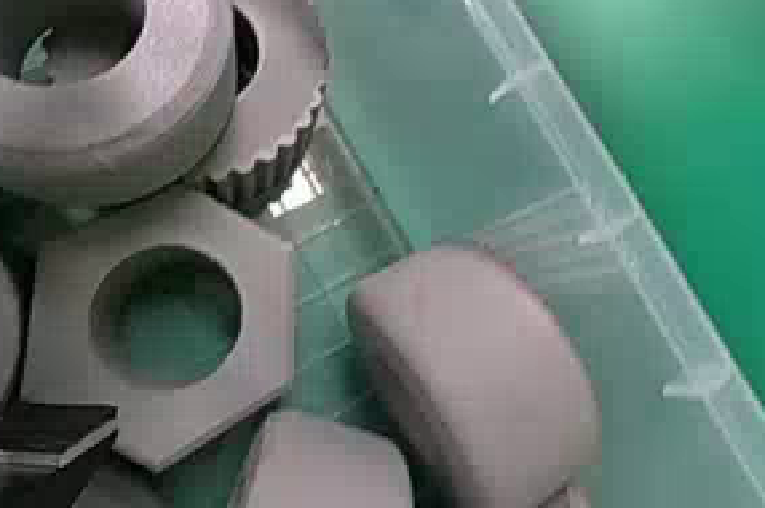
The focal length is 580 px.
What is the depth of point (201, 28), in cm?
17.5
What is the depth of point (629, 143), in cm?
34.0
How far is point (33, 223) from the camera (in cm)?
23.4
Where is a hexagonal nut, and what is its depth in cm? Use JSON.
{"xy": [175, 413], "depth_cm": 19.0}
